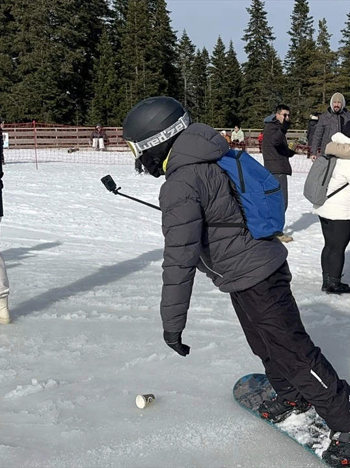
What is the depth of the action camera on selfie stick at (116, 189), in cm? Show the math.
Edges: (105, 175), (160, 210)
Physical span ≈ 40.8 cm
Span in pixels = √((160 - 105)² + (210 - 175)²) = 65 px
Focal length ≈ 580 px
Depth = focal length · physical span / span in pixels = 580 · 40.8 / 65 = 364.1 cm
